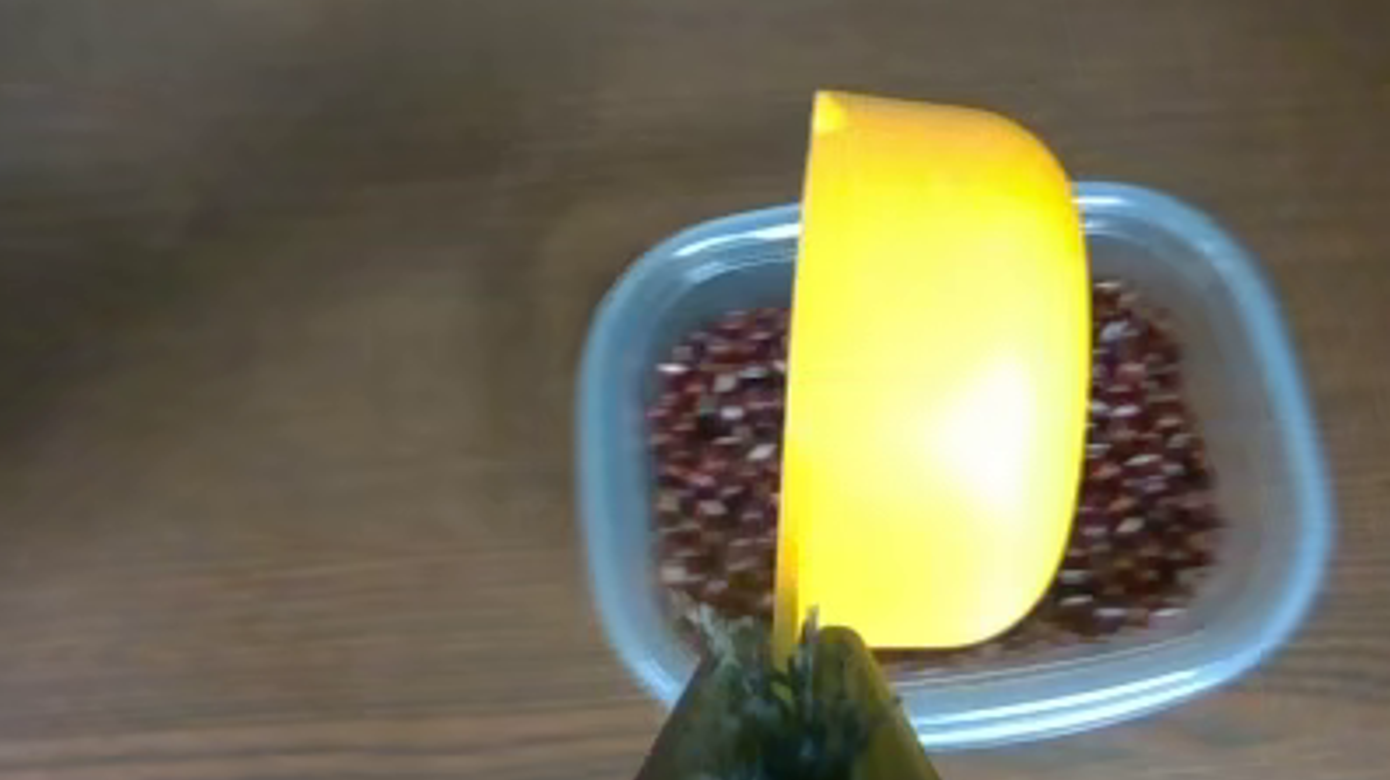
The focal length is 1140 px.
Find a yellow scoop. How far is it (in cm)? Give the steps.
Position in the image: (940, 341)
Endpoints: (788, 368), (1082, 385)
Span in the image = √((1082 − 788)² + (385 − 368)²) = 294 px
Real span ≈ 3.0 cm
Distance = focal length × real span ÷ span in the image = 1140 × 3.0 ÷ 294 = 11.6 cm
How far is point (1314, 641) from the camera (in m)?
0.31
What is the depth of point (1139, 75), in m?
0.37
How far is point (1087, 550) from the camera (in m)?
0.27
